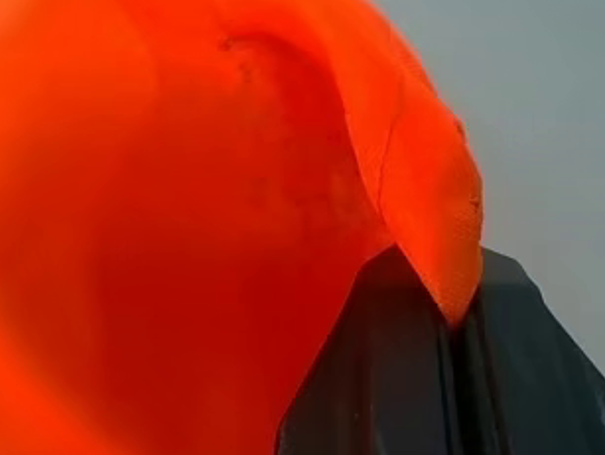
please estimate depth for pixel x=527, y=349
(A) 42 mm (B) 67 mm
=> (B) 67 mm
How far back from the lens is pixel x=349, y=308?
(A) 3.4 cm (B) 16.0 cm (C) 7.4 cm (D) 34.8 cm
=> (C) 7.4 cm
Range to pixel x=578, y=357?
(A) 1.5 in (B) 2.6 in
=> (B) 2.6 in
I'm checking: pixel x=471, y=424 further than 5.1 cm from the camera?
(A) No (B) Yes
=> (B) Yes
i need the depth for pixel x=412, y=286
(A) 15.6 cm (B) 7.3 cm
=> (B) 7.3 cm
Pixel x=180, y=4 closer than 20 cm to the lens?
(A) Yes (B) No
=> (A) Yes
